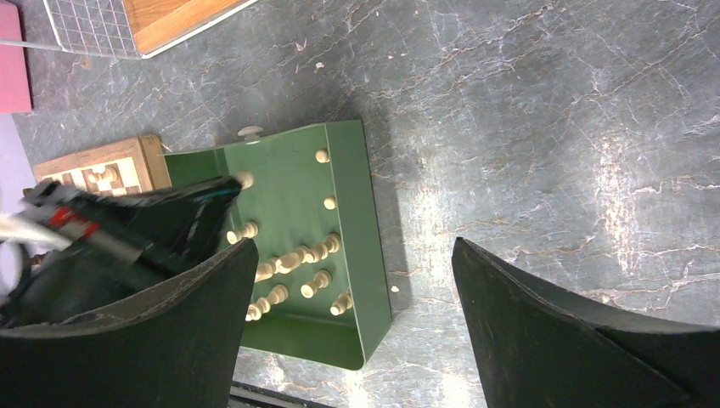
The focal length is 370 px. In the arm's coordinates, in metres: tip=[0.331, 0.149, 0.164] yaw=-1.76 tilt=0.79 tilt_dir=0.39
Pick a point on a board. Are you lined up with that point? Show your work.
Board: pixel (131, 157)
Spot straight below the gripper: (451, 184)
Error right in the picture ≈ -0.366 m
Error up in the picture ≈ 0.004 m
Picture right, in the arm's axes = (cos(yaw), sin(yaw)) = (cos(-1.76), sin(-1.76)) = (-0.188, -0.982)
Picture up, in the arm's axes = (-sin(yaw), cos(yaw)) = (0.982, -0.188)
Move = error right × picture right + error up × picture up = -0.366 × (-0.188, -0.982) + 0.004 × (0.982, -0.188) = (0.073, 0.359) m
Target = tip + move = (0.331, 0.149) + (0.073, 0.359) = (0.404, 0.508) m
Distance to move = √(0.073² + 0.359²) = 0.366 m
Lined up (within 0.02 m)? 0.366 ≥ 0.02, so no
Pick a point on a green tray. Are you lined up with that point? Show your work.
Green tray: pixel (298, 331)
Spot straight below the gripper: (451, 184)
Error right in the picture ≈ -0.139 m
Error up in the picture ≈ -0.159 m
Picture right, in the arm's axes = (cos(yaw), sin(yaw)) = (cos(-1.76), sin(-1.76)) = (-0.188, -0.982)
Picture up, in the arm's axes = (-sin(yaw), cos(yaw)) = (0.982, -0.188)
Move = error right × picture right + error up × picture up = -0.139 × (-0.188, -0.982) + (-0.159) × (0.982, -0.188) = (-0.130, 0.166) m
Target = tip + move = (0.331, 0.149) + (-0.130, 0.166) = (0.201, 0.315) m
Distance to move = √((-0.130)² + 0.166²) = 0.211 m
Lined up (within 0.02 m)? 0.211 ≥ 0.02, so no
